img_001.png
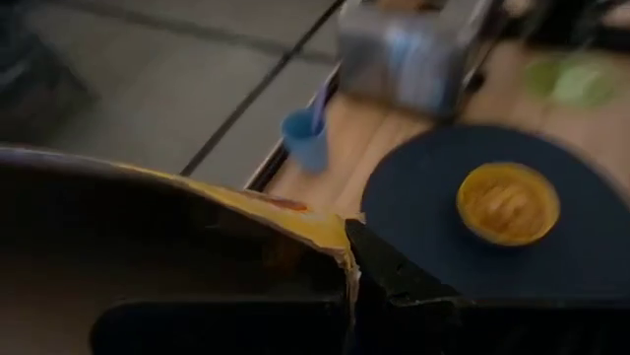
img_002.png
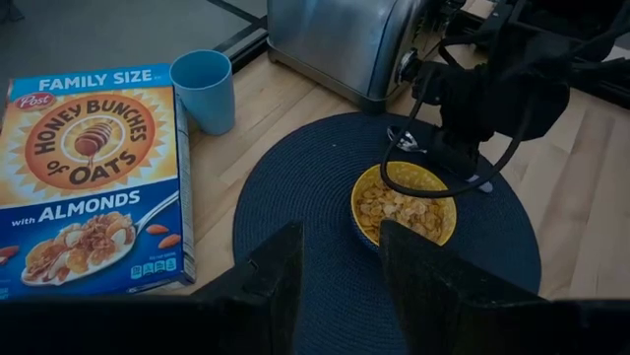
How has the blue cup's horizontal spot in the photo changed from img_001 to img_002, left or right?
Left
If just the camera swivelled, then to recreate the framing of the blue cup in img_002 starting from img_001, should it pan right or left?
Right
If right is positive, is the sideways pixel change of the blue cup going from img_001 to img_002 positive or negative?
Negative
